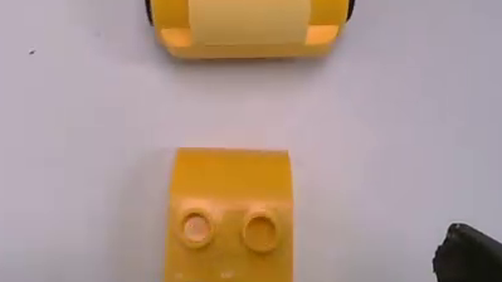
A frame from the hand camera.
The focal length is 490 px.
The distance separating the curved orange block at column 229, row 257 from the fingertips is 1.0 inches.
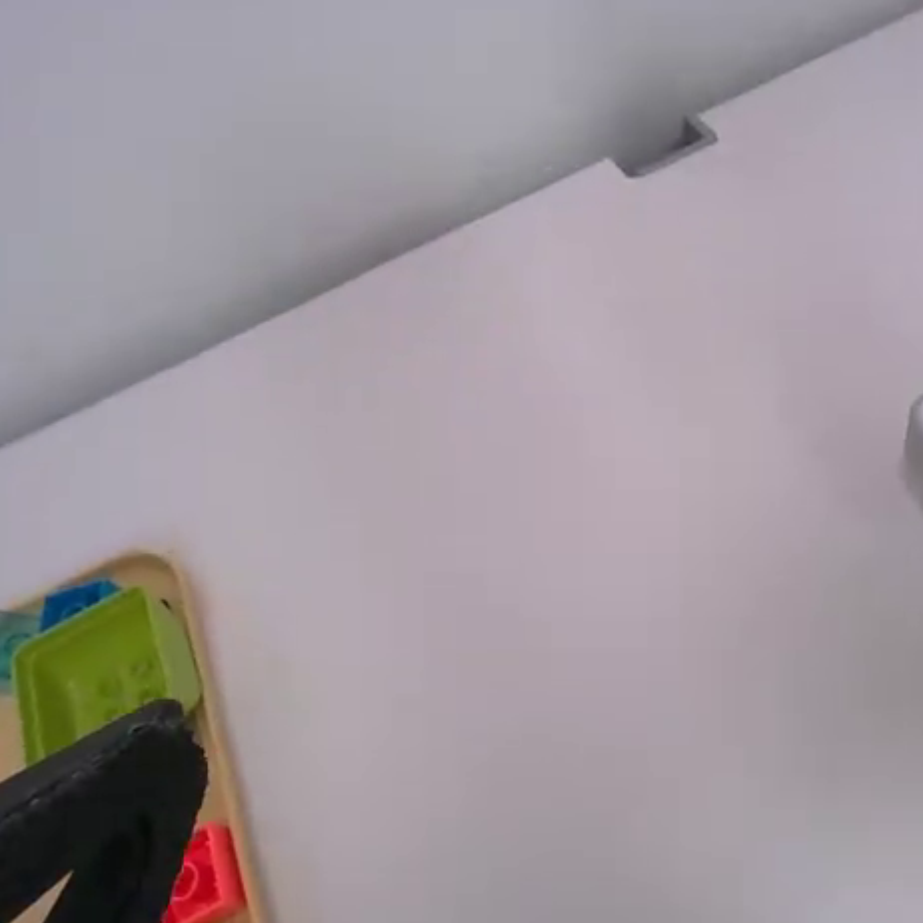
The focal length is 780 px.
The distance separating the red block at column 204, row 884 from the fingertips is 10.9 inches.
